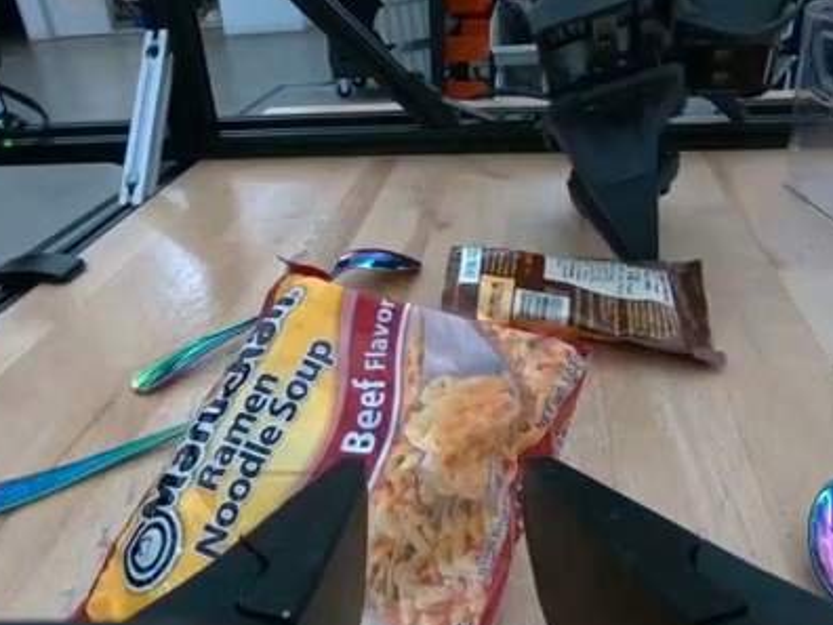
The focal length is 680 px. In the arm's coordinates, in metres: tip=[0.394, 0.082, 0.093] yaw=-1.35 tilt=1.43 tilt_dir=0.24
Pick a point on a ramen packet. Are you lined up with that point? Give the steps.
Ramen packet: at (407, 434)
Going straight down, the gripper lands: below the picture
Error right in the picture: about -0.006 m
Error up in the picture: about 0.062 m
Picture right, in the arm's axes = (cos(yaw), sin(yaw)) = (cos(-1.35), sin(-1.35)) = (0.219, -0.976)
Picture up, in the arm's axes = (-sin(yaw), cos(yaw)) = (0.976, 0.219)
Move = error right * picture right + error up * picture up = -0.006 * (0.219, -0.976) + 0.062 * (0.976, 0.219) = (0.059, 0.019) m
Goal = tip + move = (0.394, 0.082) + (0.059, 0.019) = (0.453, 0.101) m
Distance to move = sqrt(0.059^2 + 0.019^2) = 0.062 m
Lined up (within 0.02 m)? 0.062 >= 0.02, so no
